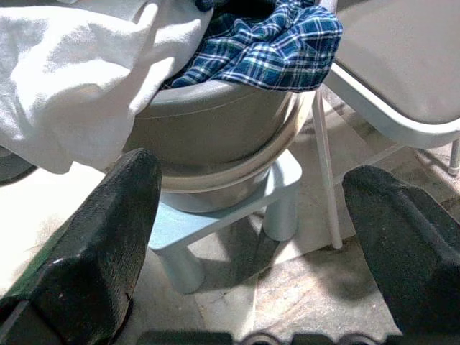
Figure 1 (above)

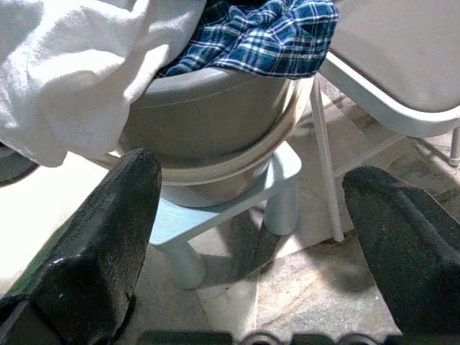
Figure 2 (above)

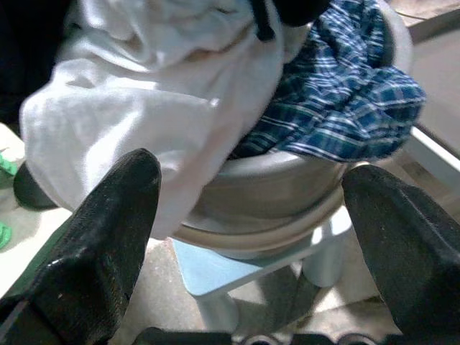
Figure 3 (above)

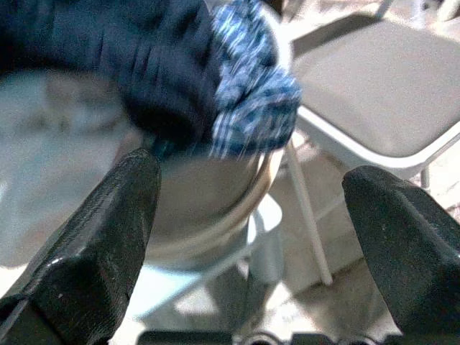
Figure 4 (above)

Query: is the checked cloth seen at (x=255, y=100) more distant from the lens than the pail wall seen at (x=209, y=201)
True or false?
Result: False.
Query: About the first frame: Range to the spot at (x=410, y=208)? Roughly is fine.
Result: 3 in, roughly.
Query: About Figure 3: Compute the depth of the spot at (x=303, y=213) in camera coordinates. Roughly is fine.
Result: 12 in, roughly.
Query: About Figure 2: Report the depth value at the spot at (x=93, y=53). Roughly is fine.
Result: Roughly 7 in.
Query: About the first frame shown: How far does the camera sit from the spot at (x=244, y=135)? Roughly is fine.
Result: Around 11 in.
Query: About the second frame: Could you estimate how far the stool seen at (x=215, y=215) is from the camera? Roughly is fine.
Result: Looks like 19 in.
